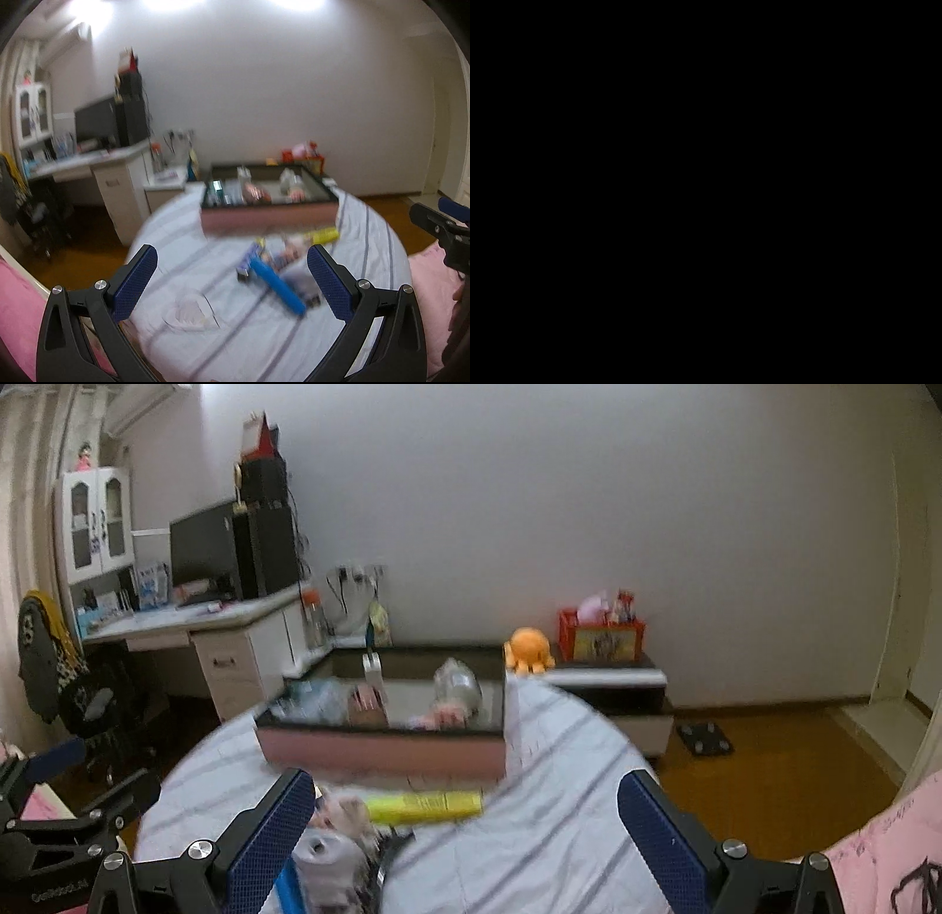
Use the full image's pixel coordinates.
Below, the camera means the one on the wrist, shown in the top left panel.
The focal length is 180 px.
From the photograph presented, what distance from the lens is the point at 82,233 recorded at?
1.318m

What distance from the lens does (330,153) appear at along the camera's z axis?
1485 mm

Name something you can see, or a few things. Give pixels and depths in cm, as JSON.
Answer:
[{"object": "blue tube", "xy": [277, 287], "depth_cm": 19.7}]

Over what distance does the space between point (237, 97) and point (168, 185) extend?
33.69 inches

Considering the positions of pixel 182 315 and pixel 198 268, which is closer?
pixel 182 315

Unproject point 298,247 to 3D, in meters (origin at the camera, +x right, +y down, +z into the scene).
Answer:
(0.094, 0.075, 0.232)

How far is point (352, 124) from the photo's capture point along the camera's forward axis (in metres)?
1.356

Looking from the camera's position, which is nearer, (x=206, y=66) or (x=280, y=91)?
(x=206, y=66)

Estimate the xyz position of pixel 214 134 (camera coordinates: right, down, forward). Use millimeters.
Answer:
(-127, -474, 1404)

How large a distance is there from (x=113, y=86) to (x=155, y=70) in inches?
17.23

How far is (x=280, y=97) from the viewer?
1273mm

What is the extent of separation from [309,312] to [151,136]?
156.6cm

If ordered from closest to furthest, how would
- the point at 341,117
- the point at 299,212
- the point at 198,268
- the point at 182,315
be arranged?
the point at 182,315 < the point at 198,268 < the point at 299,212 < the point at 341,117

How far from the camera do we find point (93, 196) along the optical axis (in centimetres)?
165.5

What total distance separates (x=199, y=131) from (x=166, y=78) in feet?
1.764

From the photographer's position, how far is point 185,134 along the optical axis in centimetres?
138.4

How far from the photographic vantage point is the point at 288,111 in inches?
52.25

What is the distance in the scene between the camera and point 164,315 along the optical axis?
17.7cm
